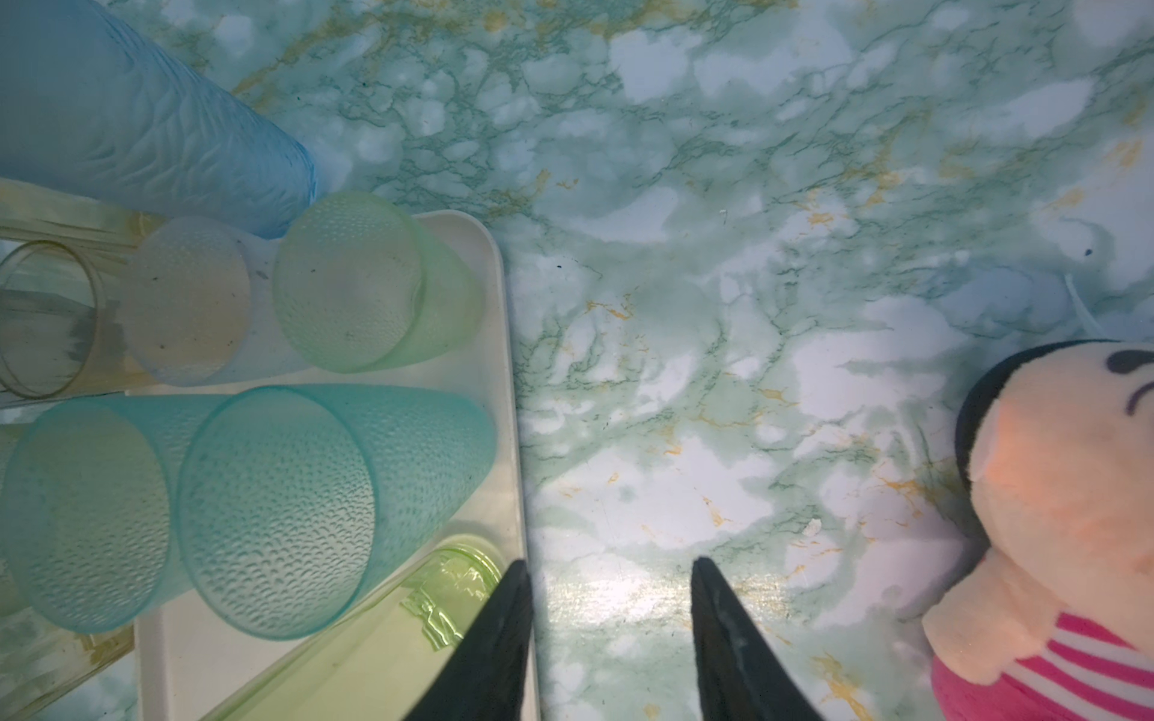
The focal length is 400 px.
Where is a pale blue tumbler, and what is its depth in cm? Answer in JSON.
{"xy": [326, 476], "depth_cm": 13.1}
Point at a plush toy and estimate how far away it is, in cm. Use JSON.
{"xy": [1040, 632], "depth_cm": 15.3}
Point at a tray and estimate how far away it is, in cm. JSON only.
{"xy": [198, 659], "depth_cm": 26.8}
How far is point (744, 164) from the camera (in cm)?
23.1
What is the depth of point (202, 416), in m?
0.16
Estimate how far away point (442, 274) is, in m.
0.18
